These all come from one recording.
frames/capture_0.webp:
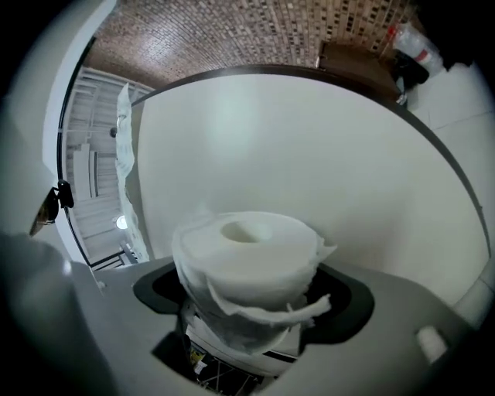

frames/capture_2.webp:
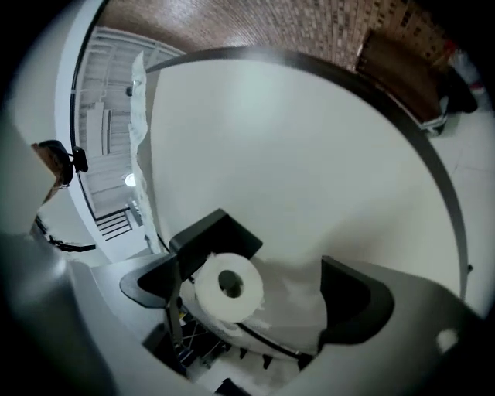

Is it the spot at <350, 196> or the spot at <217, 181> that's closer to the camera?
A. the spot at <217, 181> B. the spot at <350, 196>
B
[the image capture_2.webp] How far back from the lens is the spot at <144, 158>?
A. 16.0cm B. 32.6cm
B
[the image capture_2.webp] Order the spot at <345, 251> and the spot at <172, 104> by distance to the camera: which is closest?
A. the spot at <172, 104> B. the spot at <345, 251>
B
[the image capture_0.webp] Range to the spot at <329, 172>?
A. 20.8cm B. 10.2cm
B
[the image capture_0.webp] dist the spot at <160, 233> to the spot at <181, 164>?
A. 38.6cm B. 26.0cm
B
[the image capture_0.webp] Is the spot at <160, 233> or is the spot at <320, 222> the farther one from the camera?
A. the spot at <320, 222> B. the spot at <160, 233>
B
